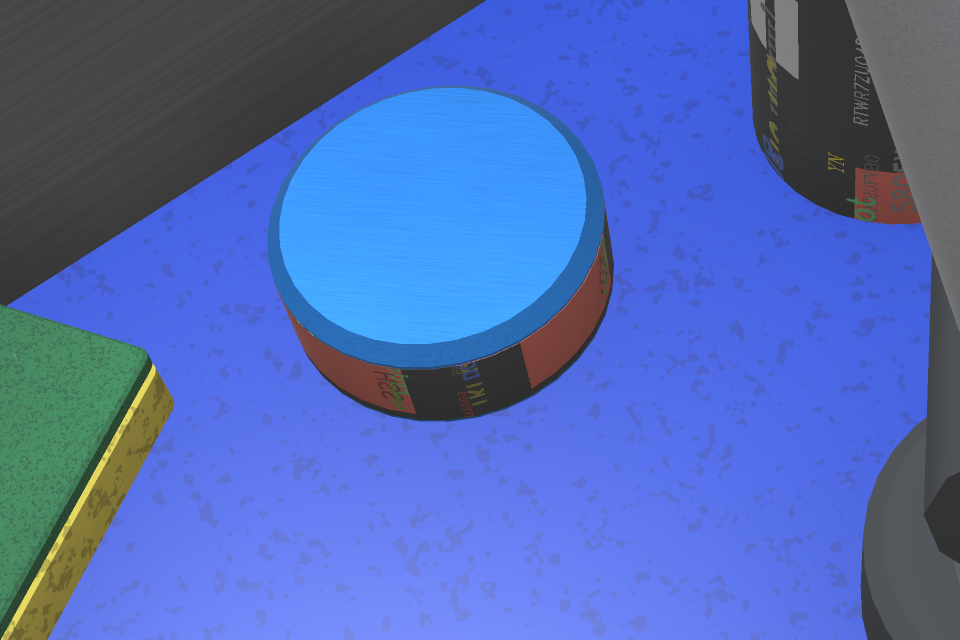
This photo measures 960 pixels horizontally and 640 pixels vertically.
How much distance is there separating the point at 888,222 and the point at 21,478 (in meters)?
0.224

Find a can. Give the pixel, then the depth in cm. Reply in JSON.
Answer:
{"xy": [443, 252], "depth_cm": 47.2}

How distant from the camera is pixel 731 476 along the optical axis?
1.534ft

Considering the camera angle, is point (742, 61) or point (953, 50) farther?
point (742, 61)

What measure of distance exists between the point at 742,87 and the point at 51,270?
195mm

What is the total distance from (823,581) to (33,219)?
0.734 feet

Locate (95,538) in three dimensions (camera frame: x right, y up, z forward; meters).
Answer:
(-0.095, -0.054, 0.478)

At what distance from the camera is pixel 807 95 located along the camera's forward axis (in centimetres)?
46.3

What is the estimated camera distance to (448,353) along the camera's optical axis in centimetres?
45.9

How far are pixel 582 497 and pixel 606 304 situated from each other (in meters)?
0.052

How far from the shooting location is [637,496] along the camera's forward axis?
1.537 feet

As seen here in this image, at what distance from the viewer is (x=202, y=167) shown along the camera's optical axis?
53.5 centimetres

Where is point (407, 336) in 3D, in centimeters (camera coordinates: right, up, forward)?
(-1.7, -0.4, 46.0)

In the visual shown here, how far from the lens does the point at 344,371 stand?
476 millimetres

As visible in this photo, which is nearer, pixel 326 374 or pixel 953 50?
pixel 953 50

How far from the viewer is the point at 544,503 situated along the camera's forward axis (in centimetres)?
47.1

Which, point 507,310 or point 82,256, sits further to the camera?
point 82,256

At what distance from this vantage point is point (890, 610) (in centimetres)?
40.9
